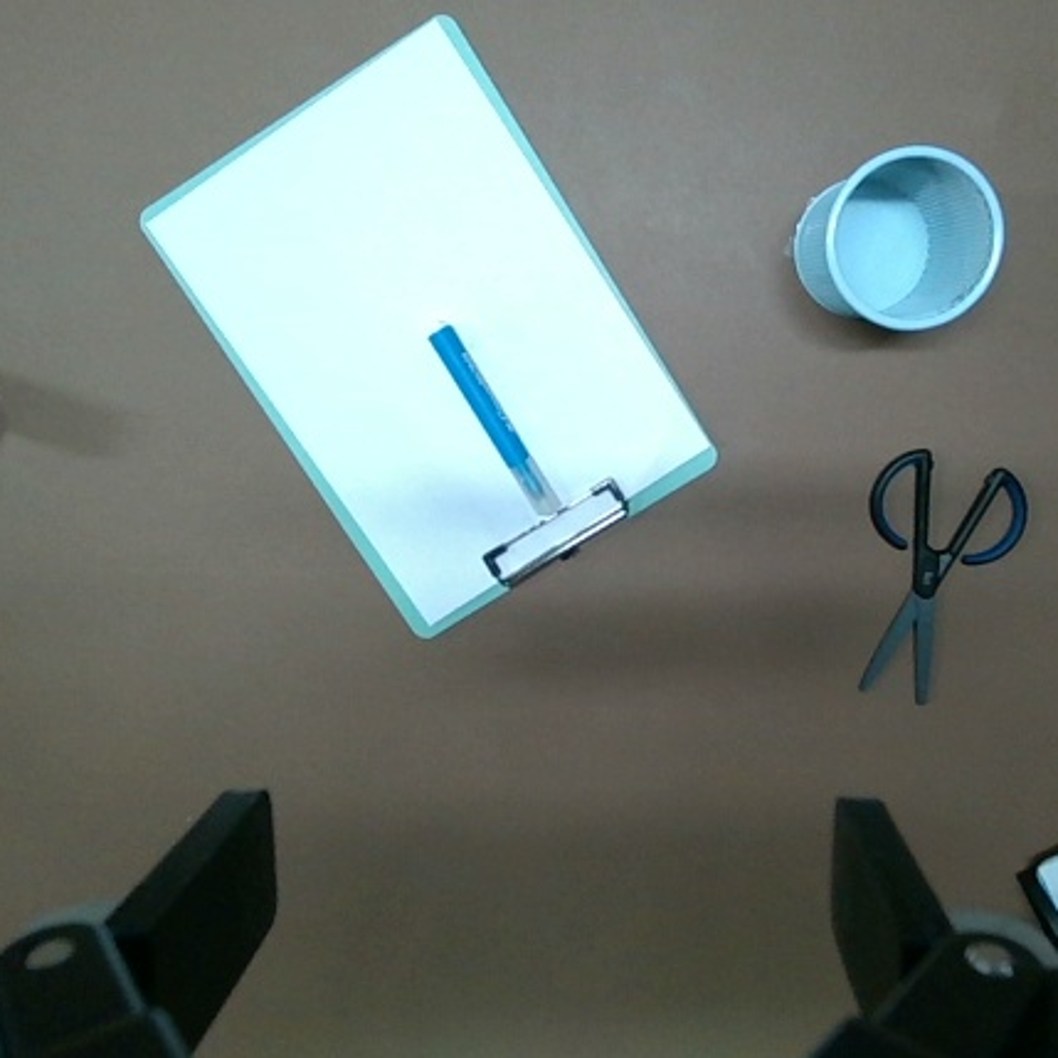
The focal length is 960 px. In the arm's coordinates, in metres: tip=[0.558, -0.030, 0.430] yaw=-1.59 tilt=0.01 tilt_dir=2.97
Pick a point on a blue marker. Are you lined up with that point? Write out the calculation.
Blue marker: pixel (467, 378)
Where the gripper would land: (601, 485)
Offset right in the picture ≈ -0.079 m
Offset up in the picture ≈ 0.066 m
Picture right, in the arm's axes = (cos(yaw), sin(yaw)) = (cos(-1.59), sin(-1.59)) = (-0.019, -1.000)
Picture up, in the arm's axes = (-sin(yaw), cos(yaw)) = (1.000, -0.019)
Move = offset right × picture right + offset up × picture up = -0.079 × (-0.019, -1.000) + 0.066 × (1.000, -0.019) = (0.068, 0.078) m
Goal = tip + move = (0.558, -0.030) + (0.068, 0.078) = (0.626, 0.048) m
Length of the move = √(0.068² + 0.078²) = 0.103 m
Lined up (within 0.02 m)? 0.103 ≥ 0.02, so no
